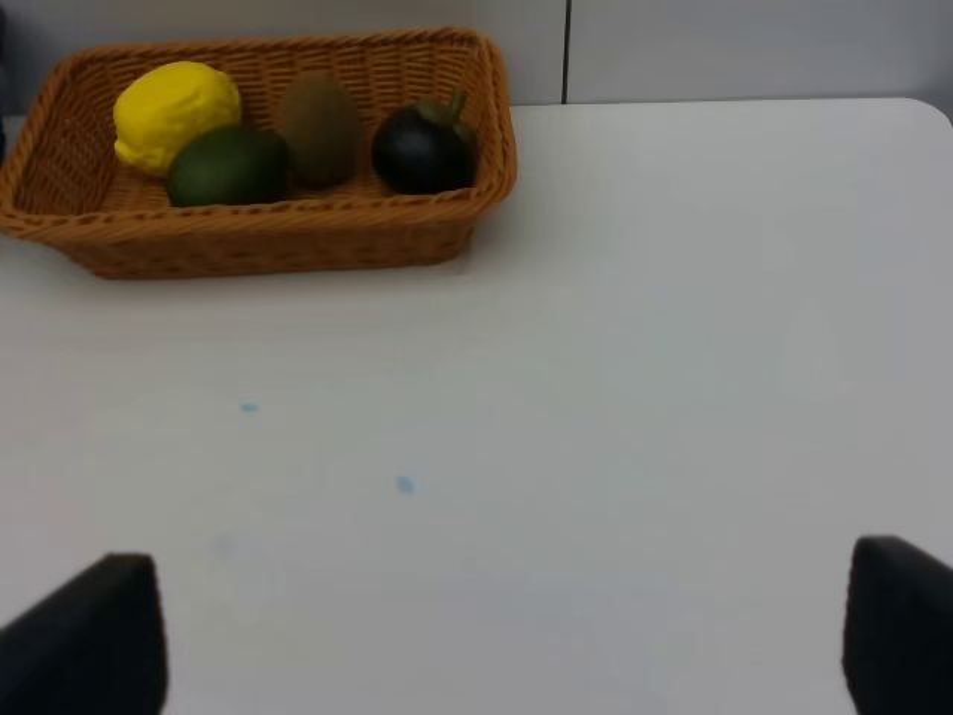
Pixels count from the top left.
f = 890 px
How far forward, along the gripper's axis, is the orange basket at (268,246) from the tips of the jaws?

16.6 in.

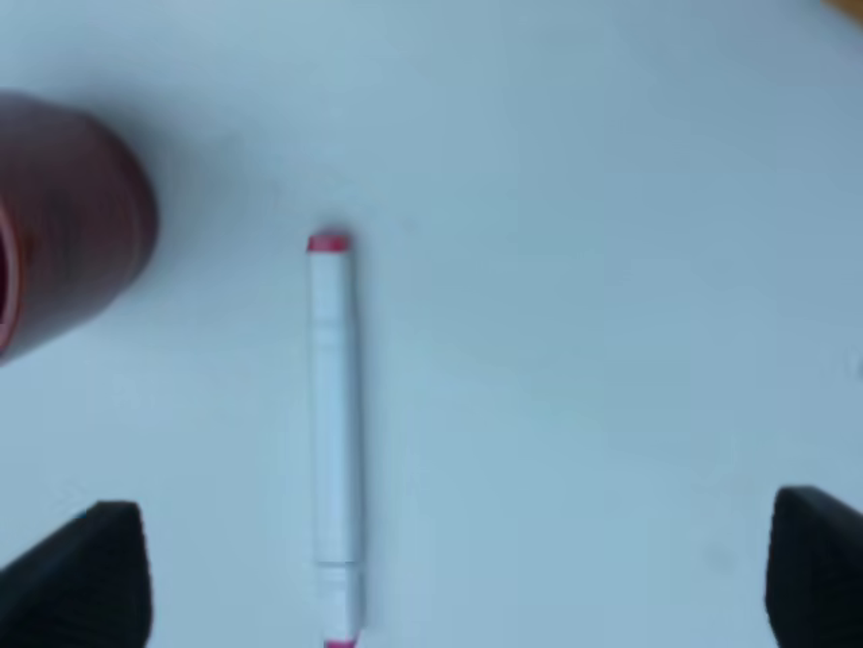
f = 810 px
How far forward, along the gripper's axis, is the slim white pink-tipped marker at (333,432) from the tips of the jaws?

5.9 in.

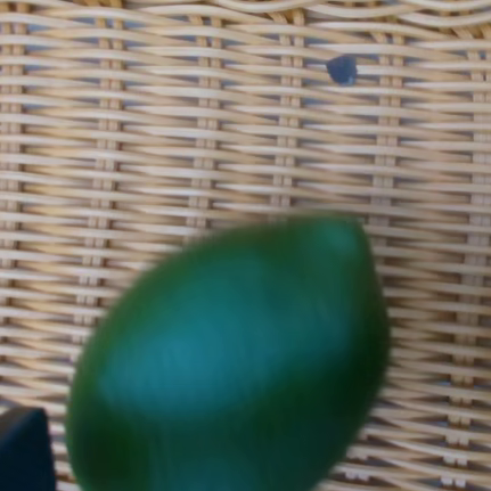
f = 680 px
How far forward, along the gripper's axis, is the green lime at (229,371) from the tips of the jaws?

0.3 in.

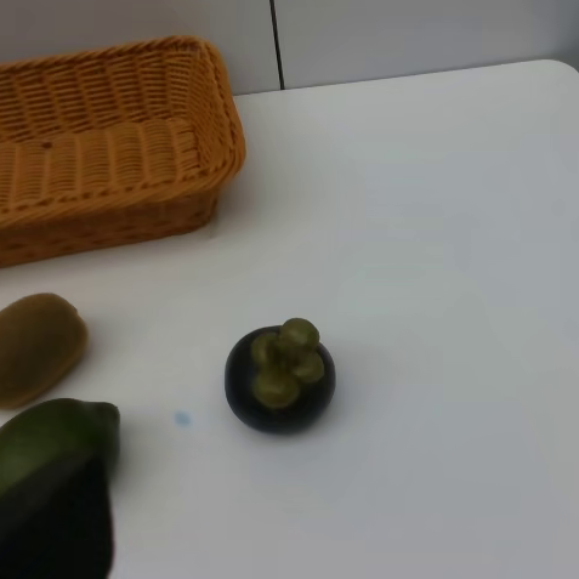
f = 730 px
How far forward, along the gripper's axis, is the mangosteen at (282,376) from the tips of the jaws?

9.8 in.

